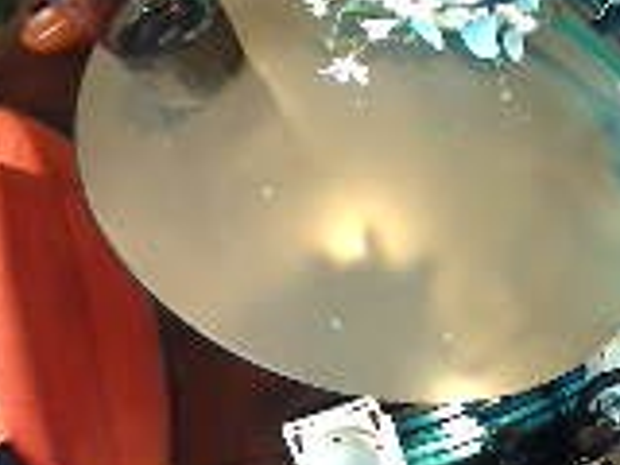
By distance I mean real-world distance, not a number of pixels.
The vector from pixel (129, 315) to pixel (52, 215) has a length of 43 cm.
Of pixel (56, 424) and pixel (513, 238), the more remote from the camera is pixel (56, 424).
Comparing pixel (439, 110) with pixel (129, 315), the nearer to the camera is pixel (439, 110).
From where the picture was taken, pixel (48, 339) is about 51 cm away.
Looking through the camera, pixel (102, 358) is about 67 cm away.
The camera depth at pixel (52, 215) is 67 cm.
